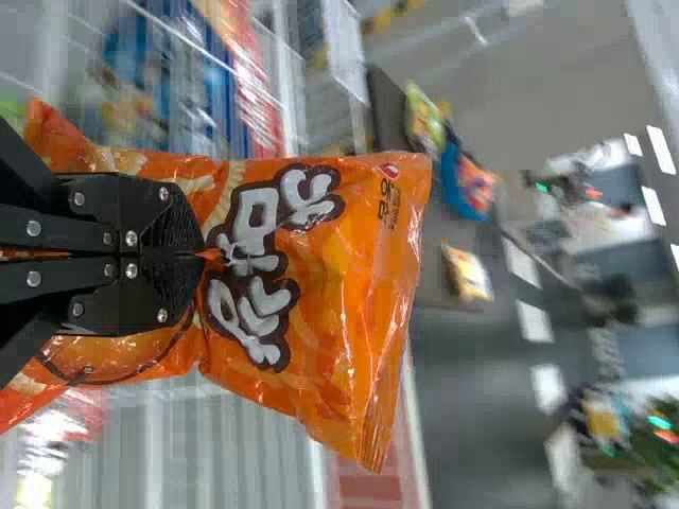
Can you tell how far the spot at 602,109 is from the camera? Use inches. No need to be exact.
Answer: roughly 69 inches
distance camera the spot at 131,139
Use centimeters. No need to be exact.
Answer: roughly 46 centimeters
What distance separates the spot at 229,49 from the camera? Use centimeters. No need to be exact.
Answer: roughly 48 centimeters
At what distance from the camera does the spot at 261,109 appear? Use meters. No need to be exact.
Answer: roughly 0.50 meters
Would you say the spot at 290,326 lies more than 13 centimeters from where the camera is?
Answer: yes
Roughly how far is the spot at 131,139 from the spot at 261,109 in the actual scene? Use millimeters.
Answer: roughly 150 millimeters
